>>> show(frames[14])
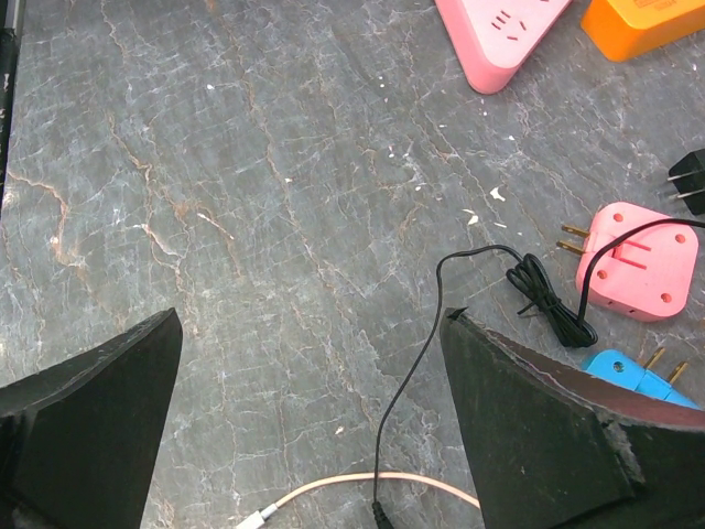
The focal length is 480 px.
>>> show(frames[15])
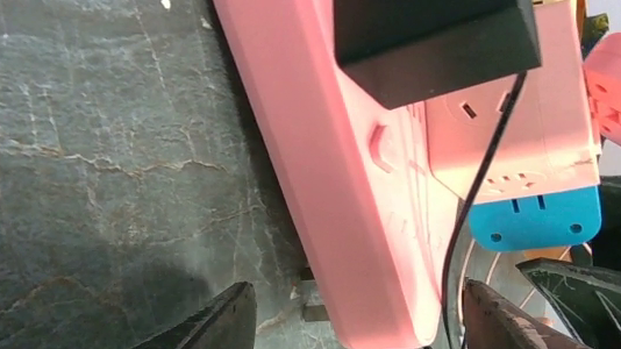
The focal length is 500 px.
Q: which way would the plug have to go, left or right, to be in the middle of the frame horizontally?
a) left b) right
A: a) left
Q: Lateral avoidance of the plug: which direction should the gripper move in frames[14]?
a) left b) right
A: a) left
